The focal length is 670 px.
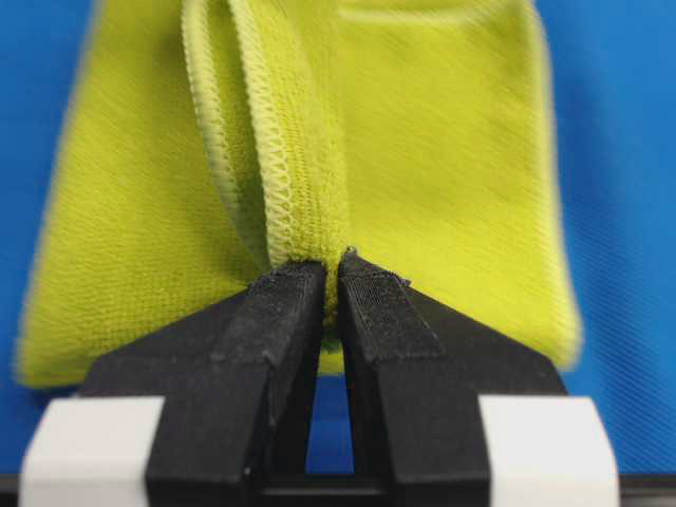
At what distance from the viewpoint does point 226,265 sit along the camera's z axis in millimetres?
154
